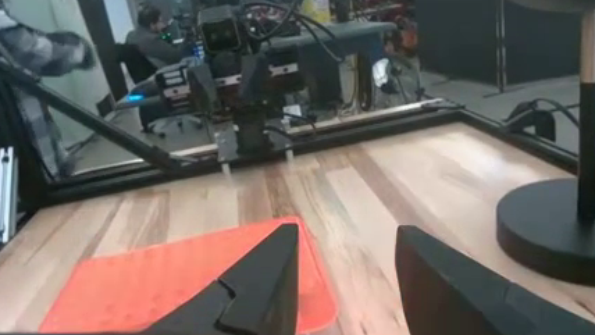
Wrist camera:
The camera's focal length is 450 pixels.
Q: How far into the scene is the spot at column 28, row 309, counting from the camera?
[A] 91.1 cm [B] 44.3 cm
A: B
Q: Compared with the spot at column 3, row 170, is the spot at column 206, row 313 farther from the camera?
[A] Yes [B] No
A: B
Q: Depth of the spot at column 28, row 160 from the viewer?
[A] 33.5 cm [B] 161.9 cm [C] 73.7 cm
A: C
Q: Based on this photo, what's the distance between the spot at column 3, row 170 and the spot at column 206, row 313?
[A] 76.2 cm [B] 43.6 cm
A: A
